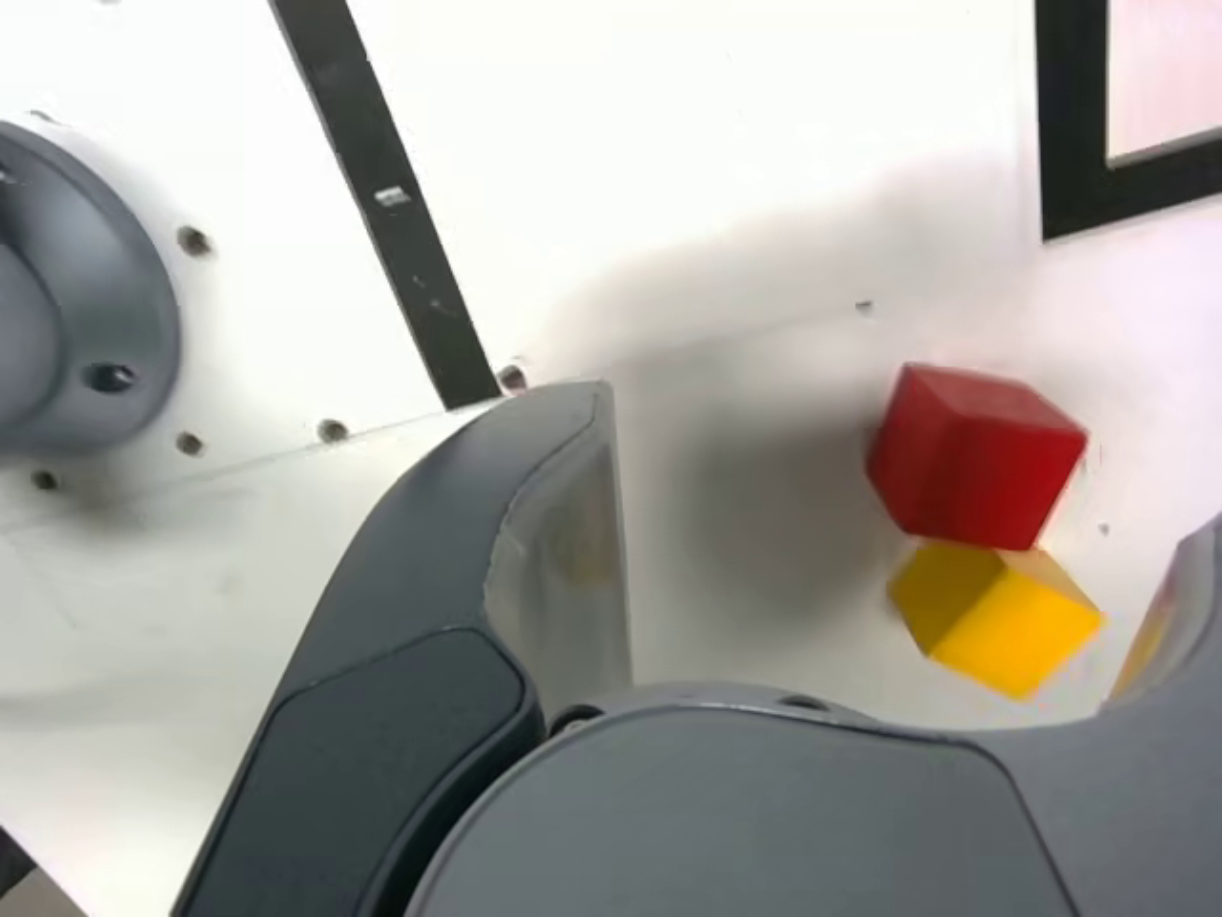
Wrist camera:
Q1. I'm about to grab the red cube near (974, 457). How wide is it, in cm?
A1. 5.3 cm

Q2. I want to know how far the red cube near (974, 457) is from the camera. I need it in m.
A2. 0.201 m

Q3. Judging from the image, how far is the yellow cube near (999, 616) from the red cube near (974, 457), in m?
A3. 0.058 m

